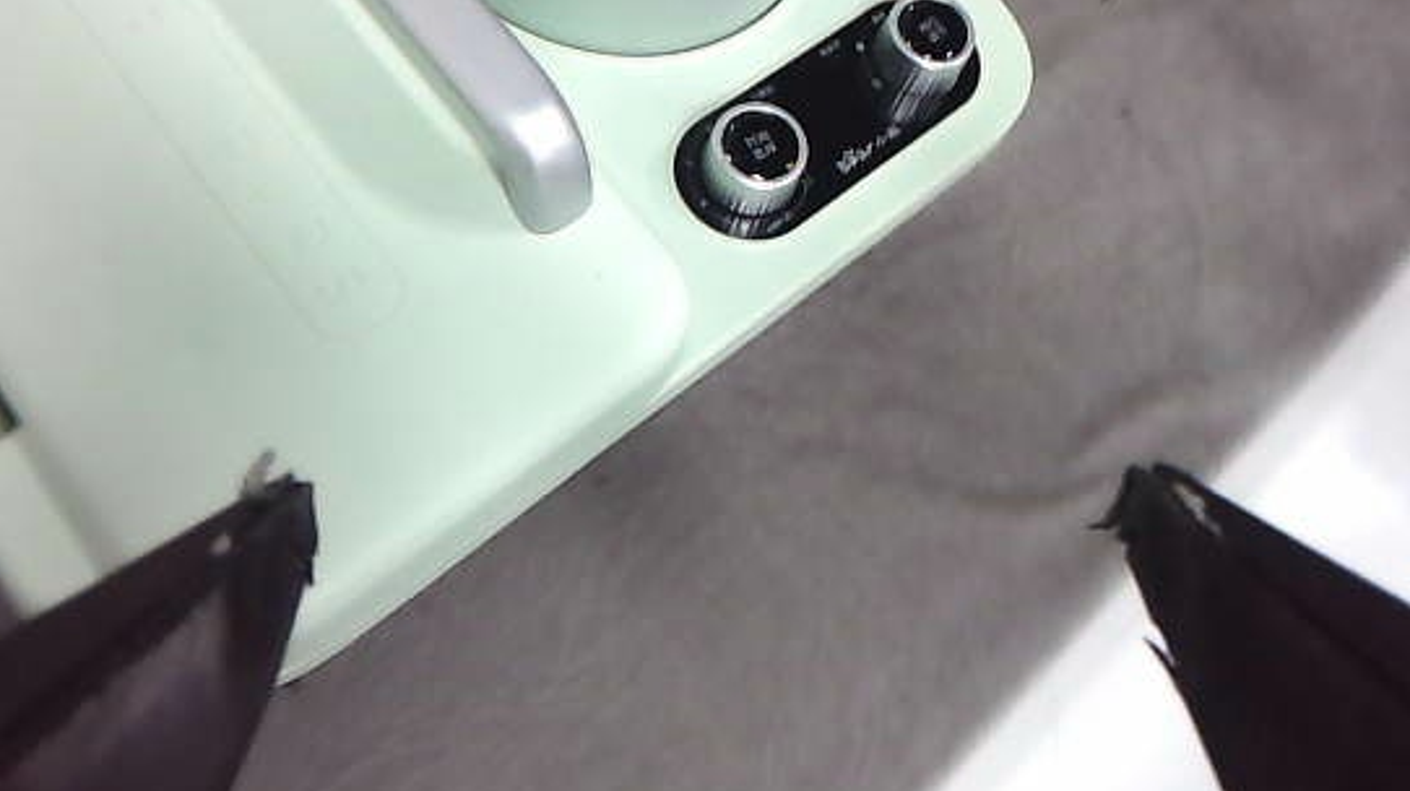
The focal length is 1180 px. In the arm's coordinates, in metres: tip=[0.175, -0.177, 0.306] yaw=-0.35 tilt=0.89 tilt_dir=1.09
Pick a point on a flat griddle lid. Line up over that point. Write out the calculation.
Flat griddle lid: at (188, 199)
Going straight down, the gripper lands at: (583, 777)
Error right in the picture ≈ -0.122 m
Error up in the picture ≈ 0.135 m
Picture right, in the arm's axes = (cos(yaw), sin(yaw)) = (cos(-0.35), sin(-0.35)) = (0.939, -0.343)
Picture up, in the arm's axes = (-sin(yaw), cos(yaw)) = (0.343, 0.939)
Move = error right × picture right + error up × picture up = -0.122 × (0.939, -0.343) + 0.135 × (0.343, 0.939) = (-0.068, 0.169) m
New position = tip + move = (0.175, -0.177) + (-0.068, 0.169) = (0.107, -0.008) m
Distance to move = √((-0.068)² + 0.169²) = 0.182 m
Lined up to begin with (within 0.02 m)? 0.182 ≥ 0.02, so no
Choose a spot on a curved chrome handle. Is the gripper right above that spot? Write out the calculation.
Curved chrome handle: at (433, 29)
Going straight down, the gripper lands at: (583, 777)
Error right in the picture ≈ -0.059 m
Error up in the picture ≈ 0.177 m
Picture right, in the arm's axes = (cos(yaw), sin(yaw)) = (cos(-0.35), sin(-0.35)) = (0.939, -0.343)
Picture up, in the arm's axes = (-sin(yaw), cos(yaw)) = (0.343, 0.939)
Move = error right × picture right + error up × picture up = -0.059 × (0.939, -0.343) + 0.177 × (0.343, 0.939) = (0.005, 0.186) m
New position = tip + move = (0.175, -0.177) + (0.005, 0.186) = (0.180, 0.009) m
Distance to move = √(0.005² + 0.186²) = 0.186 m
Lined up (within 0.02 m)? 0.186 ≥ 0.02, so no
